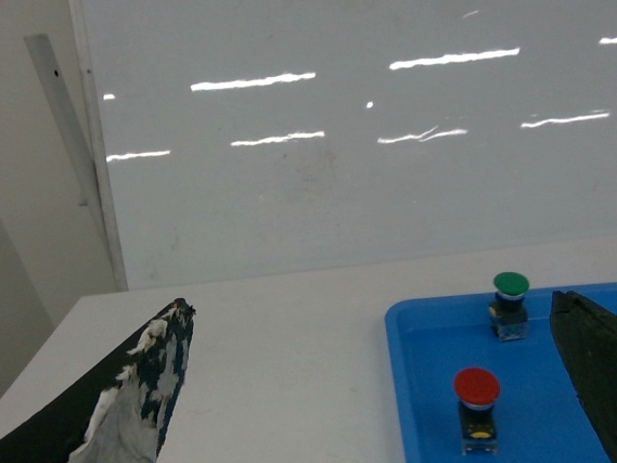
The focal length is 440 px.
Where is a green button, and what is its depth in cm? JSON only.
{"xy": [511, 283], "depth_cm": 48.0}
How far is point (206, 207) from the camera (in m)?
0.698
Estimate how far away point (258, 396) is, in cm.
47.5
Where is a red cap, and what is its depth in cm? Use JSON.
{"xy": [476, 386], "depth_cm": 36.2}
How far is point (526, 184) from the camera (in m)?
0.700
